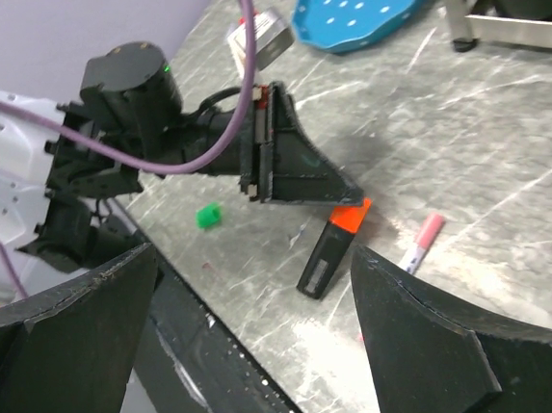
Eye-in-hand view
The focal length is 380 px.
Is the target, the orange marker at <341, 228>, left or right of where the fingers are?
a: left
b: right
b
Is the green cap rightward of where the gripper currently is?
a: Yes
b: No
b
Compute the distance along the gripper's forward axis from the finger tips to the orange marker at <341, 228>.
a: 38.3 cm
b: 12.3 cm
c: 67.6 cm
d: 21.7 cm
b
